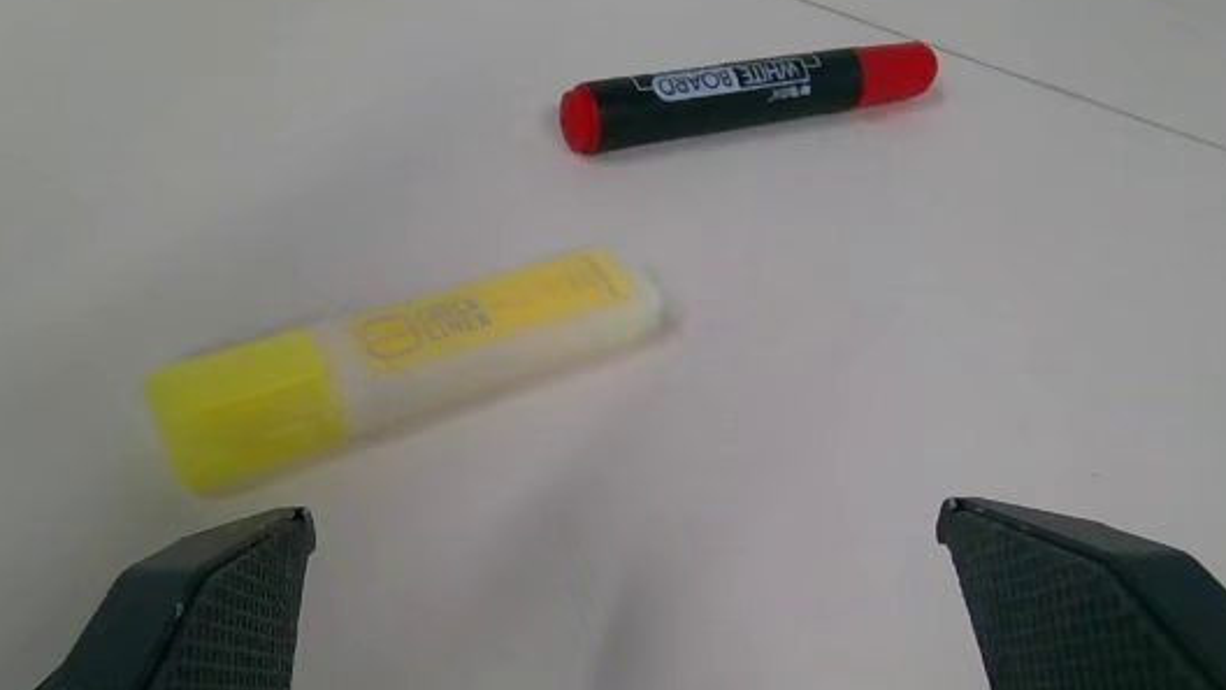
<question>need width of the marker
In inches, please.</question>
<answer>0.7</answer>
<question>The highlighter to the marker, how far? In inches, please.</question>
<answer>5.6</answer>
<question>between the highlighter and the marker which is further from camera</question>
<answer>marker</answer>
